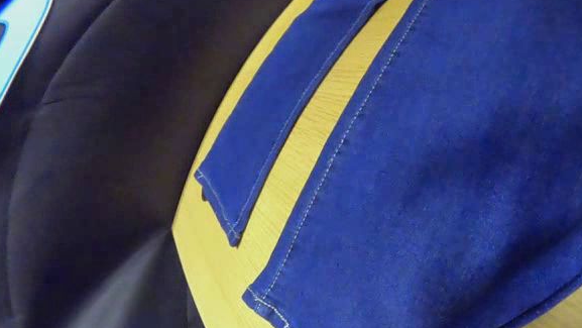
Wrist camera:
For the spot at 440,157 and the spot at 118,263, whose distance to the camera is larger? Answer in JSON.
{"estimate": "spot at 118,263"}

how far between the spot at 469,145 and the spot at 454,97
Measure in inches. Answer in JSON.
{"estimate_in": 1.5}

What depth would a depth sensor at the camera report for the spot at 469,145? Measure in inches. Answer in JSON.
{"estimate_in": 5.6}

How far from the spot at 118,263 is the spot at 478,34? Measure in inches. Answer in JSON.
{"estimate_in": 25.1}

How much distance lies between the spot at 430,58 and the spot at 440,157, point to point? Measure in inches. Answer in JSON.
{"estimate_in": 3.3}

